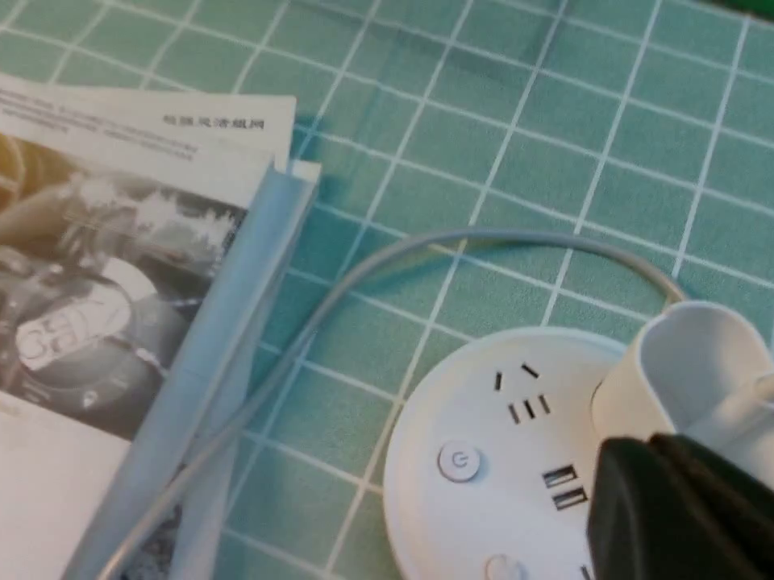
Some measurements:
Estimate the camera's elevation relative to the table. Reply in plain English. It's 12 inches up.
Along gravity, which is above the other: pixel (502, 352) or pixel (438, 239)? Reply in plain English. It's pixel (502, 352).
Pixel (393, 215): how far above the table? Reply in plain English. It's 0 inches up.
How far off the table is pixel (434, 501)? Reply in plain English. It's 1 inch up.
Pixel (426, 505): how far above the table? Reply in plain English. It's 1 inch up.
